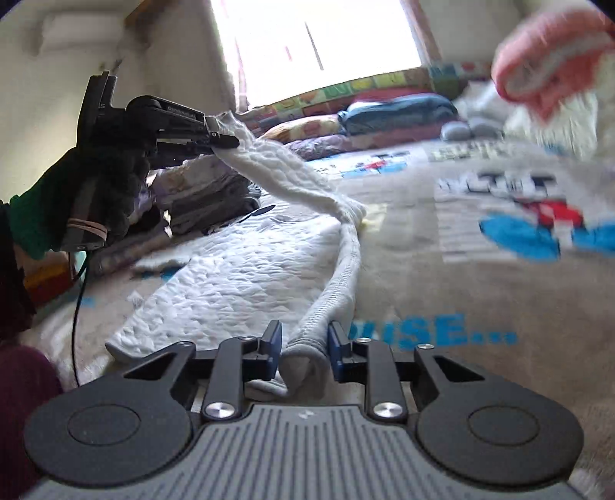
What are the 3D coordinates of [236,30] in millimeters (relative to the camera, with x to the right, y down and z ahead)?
(-512, -1727, 1603)

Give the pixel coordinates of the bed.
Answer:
[512, 314]

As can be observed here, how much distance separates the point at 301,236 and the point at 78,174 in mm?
291

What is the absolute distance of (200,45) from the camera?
5.489 ft

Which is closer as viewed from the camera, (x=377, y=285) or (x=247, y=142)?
(x=377, y=285)

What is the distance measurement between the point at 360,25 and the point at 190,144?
75.72 inches

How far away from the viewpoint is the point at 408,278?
25.9 centimetres

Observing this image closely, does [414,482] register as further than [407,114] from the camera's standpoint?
No

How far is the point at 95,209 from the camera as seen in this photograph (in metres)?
0.209

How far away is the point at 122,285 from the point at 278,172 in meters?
0.399

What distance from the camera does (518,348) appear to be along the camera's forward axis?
5.61 inches

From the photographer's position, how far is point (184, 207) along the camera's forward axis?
70.9 centimetres

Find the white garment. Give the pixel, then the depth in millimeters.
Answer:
[238, 277], 343 millimeters

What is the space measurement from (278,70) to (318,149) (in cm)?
94.3

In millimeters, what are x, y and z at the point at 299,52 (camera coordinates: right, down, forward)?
(-34, -1467, 1645)

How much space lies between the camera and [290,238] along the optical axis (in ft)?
1.329

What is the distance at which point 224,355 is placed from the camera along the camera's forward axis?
80 mm

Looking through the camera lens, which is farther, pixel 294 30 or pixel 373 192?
pixel 294 30

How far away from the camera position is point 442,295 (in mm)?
219
